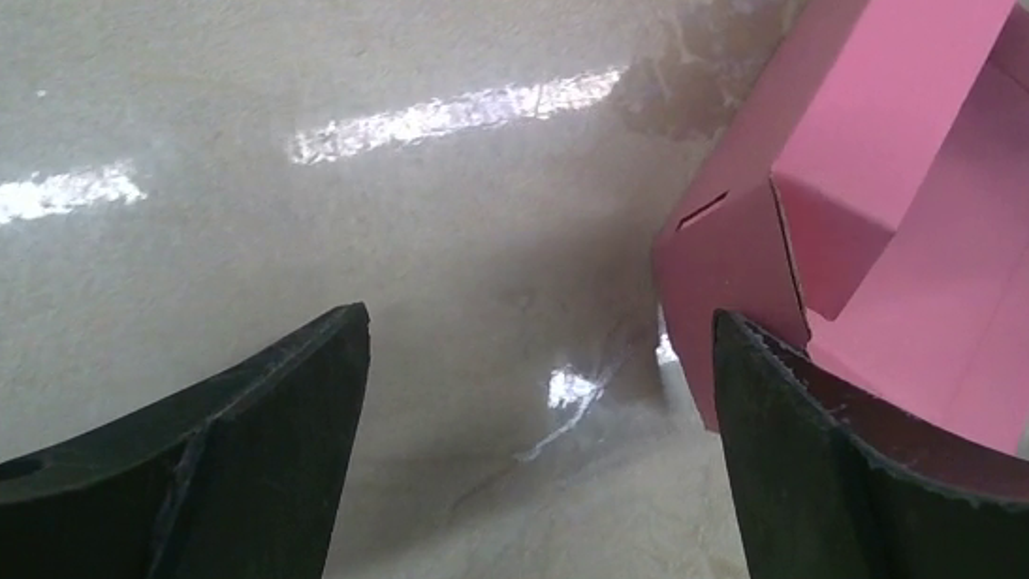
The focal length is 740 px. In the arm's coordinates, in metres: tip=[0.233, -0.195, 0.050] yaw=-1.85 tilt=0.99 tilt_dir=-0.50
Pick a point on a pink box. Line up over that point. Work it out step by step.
Pink box: pixel (907, 202)
Going straight down, the gripper lands at: (493, 320)
Error right in the image ≈ 0.048 m
Error up in the image ≈ 0.022 m
Image right, in the arm's axes = (cos(yaw), sin(yaw)) = (cos(-1.85), sin(-1.85)) = (-0.276, -0.961)
Image up, in the arm's axes = (-sin(yaw), cos(yaw)) = (0.961, -0.276)
Move = error right · image right + error up · image up = 0.048 · (-0.276, -0.961) + 0.022 · (0.961, -0.276) = (0.008, -0.052) m
New position = tip + move = (0.233, -0.195) + (0.008, -0.052) = (0.241, -0.247) m
Length of the move = √(0.008² + (-0.052)²) = 0.053 m
Lined up already (within 0.02 m)? 0.053 ≥ 0.02, so no
